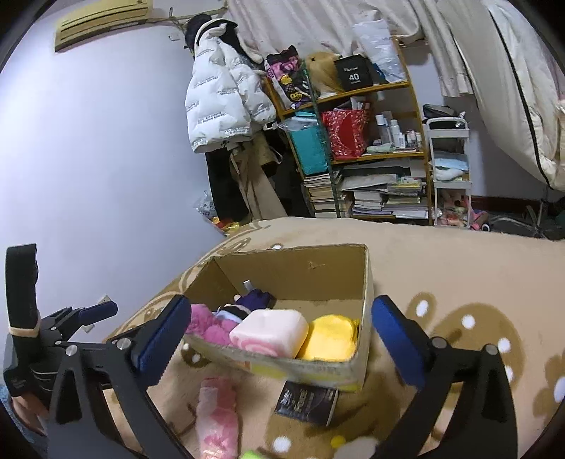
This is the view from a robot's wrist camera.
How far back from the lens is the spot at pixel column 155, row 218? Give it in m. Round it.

Somewhere near 1.14 m.

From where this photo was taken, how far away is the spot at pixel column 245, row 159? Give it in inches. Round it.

Close to 45 in.

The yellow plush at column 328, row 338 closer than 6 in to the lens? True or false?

false

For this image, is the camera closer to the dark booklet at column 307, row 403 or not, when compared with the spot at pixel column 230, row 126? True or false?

true

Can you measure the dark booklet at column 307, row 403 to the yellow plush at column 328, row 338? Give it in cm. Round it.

Straight line: 8 cm.

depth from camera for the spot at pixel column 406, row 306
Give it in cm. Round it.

About 26 cm from the camera.

